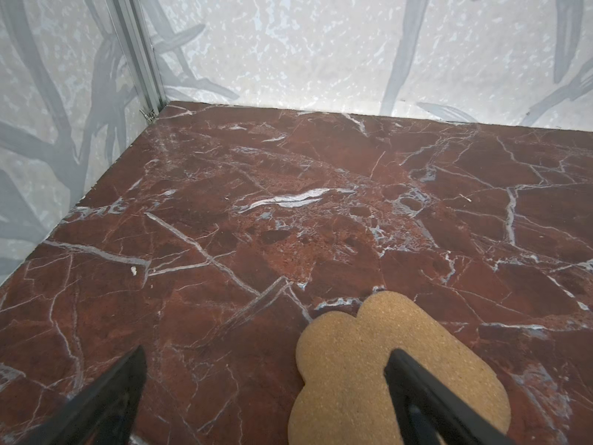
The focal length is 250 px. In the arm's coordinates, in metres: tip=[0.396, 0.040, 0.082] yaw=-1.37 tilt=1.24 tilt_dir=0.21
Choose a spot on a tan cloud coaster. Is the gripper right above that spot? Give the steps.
Tan cloud coaster: pixel (341, 411)
Where the gripper would land: (266, 408)
Offset right in the picture: about 0.042 m
Offset up in the picture: about -0.002 m
Picture right, in the arm's axes = (cos(yaw), sin(yaw)) = (cos(-1.37), sin(-1.37)) = (0.199, -0.980)
Picture up, in the arm's axes = (-sin(yaw), cos(yaw)) = (0.980, 0.199)
Move = offset right * picture right + offset up * picture up = 0.042 * (0.199, -0.980) + (-0.002) * (0.980, 0.199) = (0.006, -0.042) m
Target = tip + move = (0.396, 0.040) + (0.006, -0.042) = (0.402, -0.002) m
Distance to move = sqrt(0.006^2 + (-0.042)^2) = 0.042 m
Lined up (within 0.02 m)? 0.042 >= 0.02, so no
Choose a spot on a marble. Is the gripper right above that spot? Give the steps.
Marble: pixel (255, 215)
Where the gripper would land: (266, 408)
Offset right in the picture: about -0.009 m
Offset up in the picture: about 0.147 m
Picture right, in the arm's axes = (cos(yaw), sin(yaw)) = (cos(-1.37), sin(-1.37)) = (0.199, -0.980)
Picture up, in the arm's axes = (-sin(yaw), cos(yaw)) = (0.980, 0.199)
Move = offset right * picture right + offset up * picture up = -0.009 * (0.199, -0.980) + 0.147 * (0.980, 0.199) = (0.142, 0.038) m
Target = tip + move = (0.396, 0.040) + (0.142, 0.038) = (0.538, 0.078) m
Distance to move = sqrt(0.142^2 + 0.038^2) = 0.147 m
Lined up (within 0.02 m)? 0.147 >= 0.02, so no
